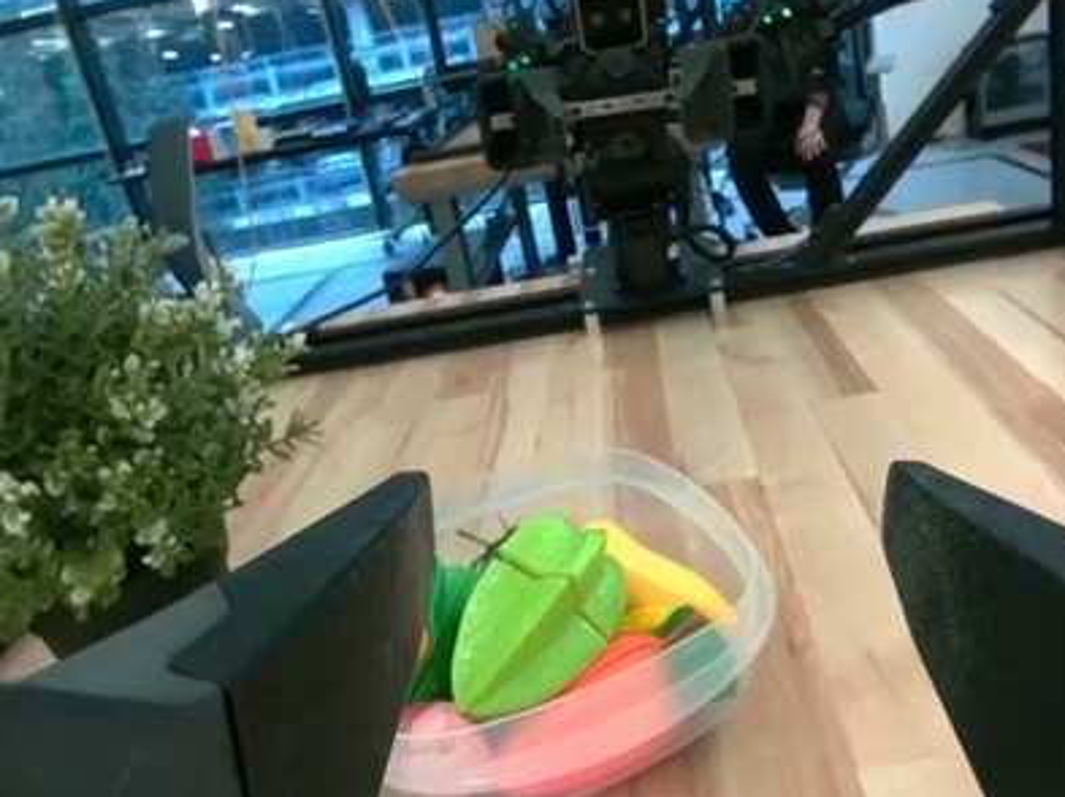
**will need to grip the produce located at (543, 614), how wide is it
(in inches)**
1.9

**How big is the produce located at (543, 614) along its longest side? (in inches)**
2.8

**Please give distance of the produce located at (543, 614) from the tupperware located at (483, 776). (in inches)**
2.1

